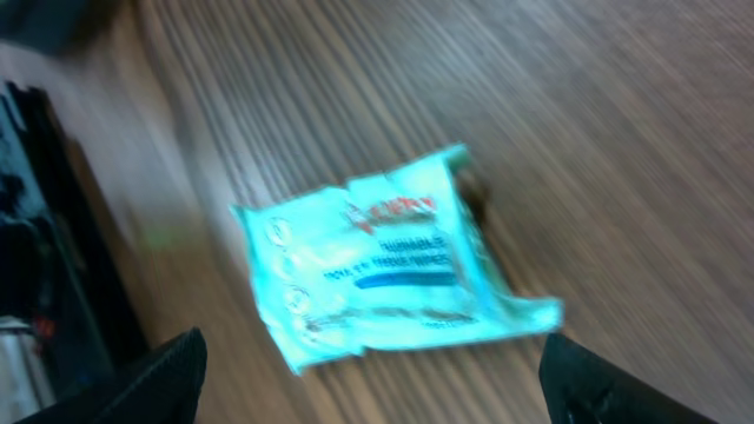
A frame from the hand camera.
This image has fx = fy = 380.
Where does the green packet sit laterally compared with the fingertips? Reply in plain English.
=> 0.2 cm right to line up with the green packet.
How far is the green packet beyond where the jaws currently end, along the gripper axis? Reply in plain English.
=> About 5.6 cm.
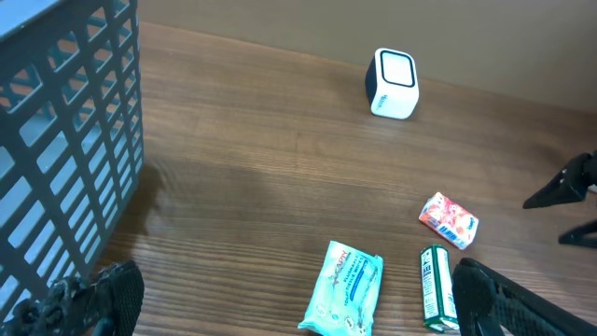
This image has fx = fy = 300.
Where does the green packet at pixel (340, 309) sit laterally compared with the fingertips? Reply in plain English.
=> 4.3 cm right to line up with the green packet at pixel (340, 309).
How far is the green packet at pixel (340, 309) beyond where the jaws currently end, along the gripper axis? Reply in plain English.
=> About 14.6 cm.
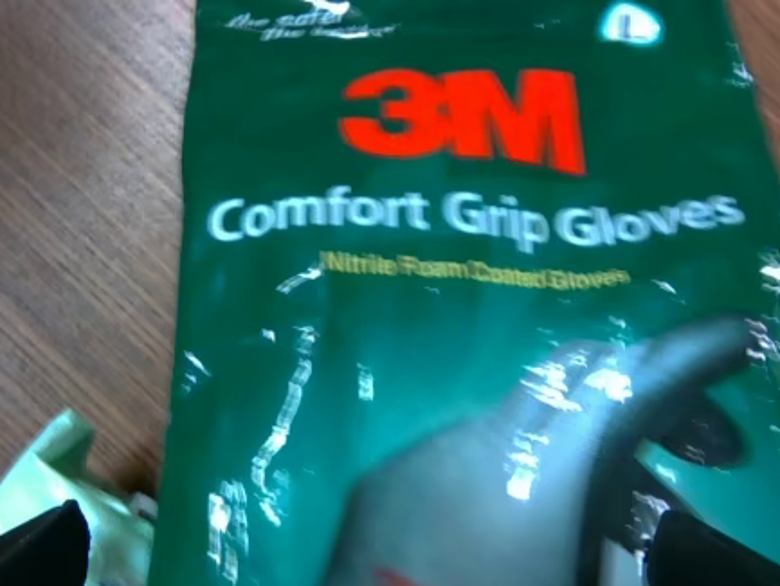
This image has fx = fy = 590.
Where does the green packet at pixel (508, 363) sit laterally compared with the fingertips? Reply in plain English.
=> 2.8 cm right to line up with the green packet at pixel (508, 363).
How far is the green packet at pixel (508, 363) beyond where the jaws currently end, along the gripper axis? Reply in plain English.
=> About 3.2 cm.
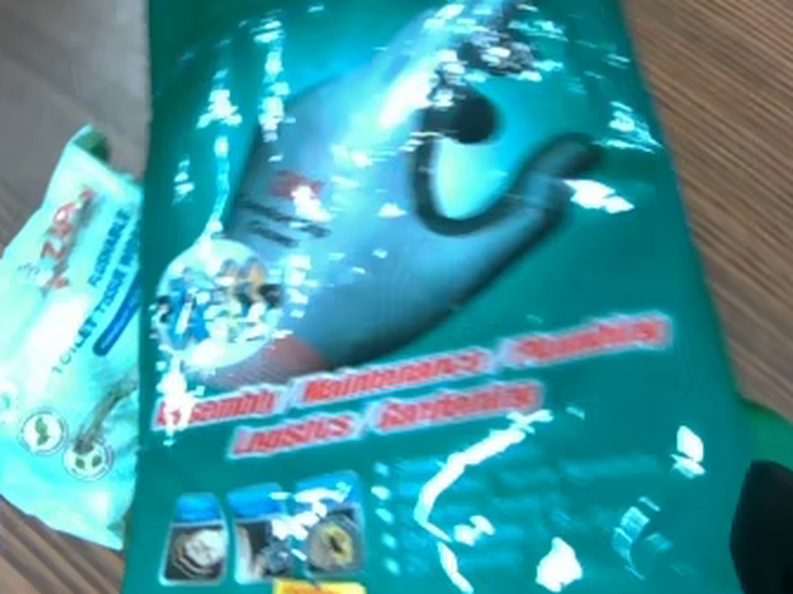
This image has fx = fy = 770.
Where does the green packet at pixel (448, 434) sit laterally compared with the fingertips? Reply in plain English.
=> 1.7 cm right to line up with the green packet at pixel (448, 434).
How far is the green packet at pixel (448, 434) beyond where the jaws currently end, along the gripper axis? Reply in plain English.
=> About 5.7 cm.
